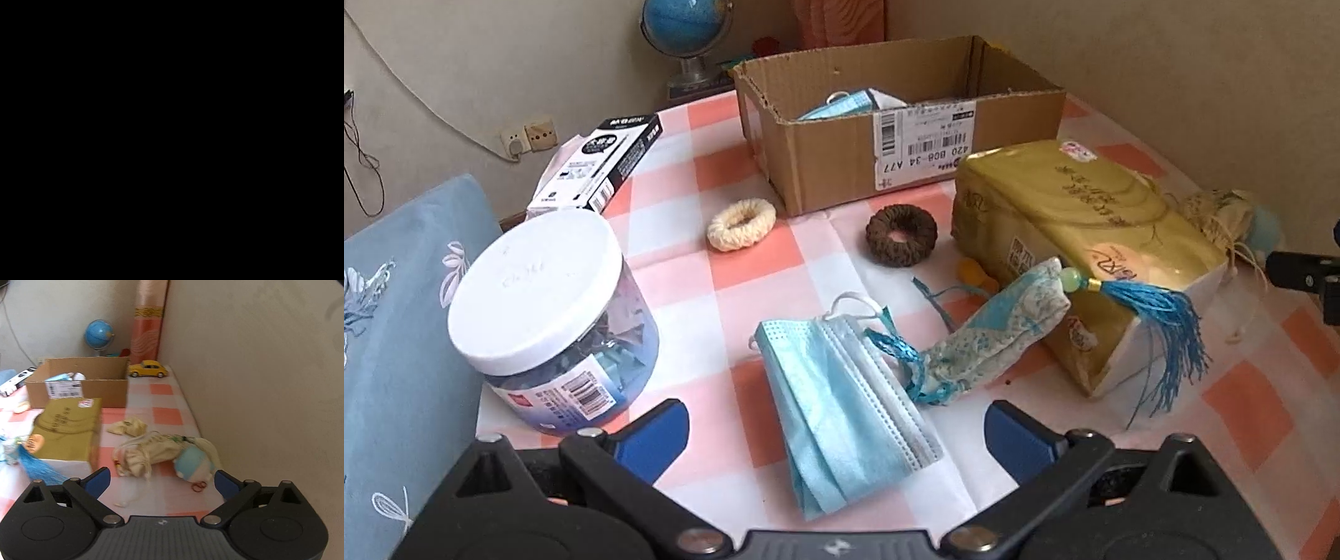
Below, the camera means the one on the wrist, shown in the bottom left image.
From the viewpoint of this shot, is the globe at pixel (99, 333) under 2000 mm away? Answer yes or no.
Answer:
yes
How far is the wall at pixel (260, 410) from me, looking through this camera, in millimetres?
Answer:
172 mm
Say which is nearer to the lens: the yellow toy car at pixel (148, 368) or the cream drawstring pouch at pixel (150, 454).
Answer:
the cream drawstring pouch
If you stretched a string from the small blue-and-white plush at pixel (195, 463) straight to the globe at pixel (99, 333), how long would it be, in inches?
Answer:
41.8 in
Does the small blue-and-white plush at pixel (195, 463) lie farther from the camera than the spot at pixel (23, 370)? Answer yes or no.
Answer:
no
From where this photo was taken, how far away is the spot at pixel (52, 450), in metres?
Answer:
0.150 m
